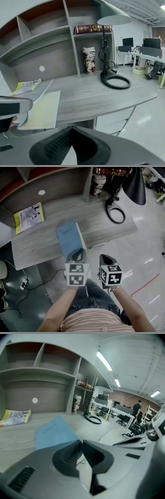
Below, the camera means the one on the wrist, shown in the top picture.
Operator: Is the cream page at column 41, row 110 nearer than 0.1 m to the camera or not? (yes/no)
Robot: No
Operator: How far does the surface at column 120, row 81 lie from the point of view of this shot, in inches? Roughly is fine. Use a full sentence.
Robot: In camera coordinates, the surface at column 120, row 81 has a depth of 14 in.
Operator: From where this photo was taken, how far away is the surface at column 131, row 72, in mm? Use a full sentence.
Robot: The surface at column 131, row 72 is at a depth of 2503 mm.
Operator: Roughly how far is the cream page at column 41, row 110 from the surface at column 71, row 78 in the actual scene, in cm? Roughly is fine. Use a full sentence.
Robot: Going straight from the cream page at column 41, row 110 to the surface at column 71, row 78 covers 32 cm.
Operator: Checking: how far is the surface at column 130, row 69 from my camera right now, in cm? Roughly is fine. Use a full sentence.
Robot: Relative to the camera, the surface at column 130, row 69 sits at a depth of 278 cm.
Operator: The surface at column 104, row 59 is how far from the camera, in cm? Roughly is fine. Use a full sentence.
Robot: From the viewpoint of this photo, the surface at column 104, row 59 is 41 cm away.
